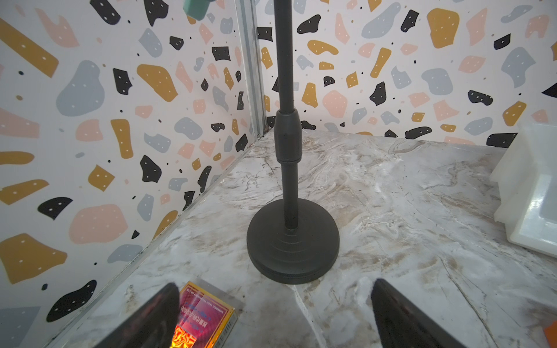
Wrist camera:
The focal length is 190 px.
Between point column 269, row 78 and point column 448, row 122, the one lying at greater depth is point column 269, row 78.
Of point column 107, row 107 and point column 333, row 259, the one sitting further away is point column 107, row 107.
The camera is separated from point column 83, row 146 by 231 millimeters.
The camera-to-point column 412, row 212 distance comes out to 265 millimeters.
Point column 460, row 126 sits 397 millimeters from the camera.
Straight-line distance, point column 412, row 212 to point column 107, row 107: 420 millimeters.
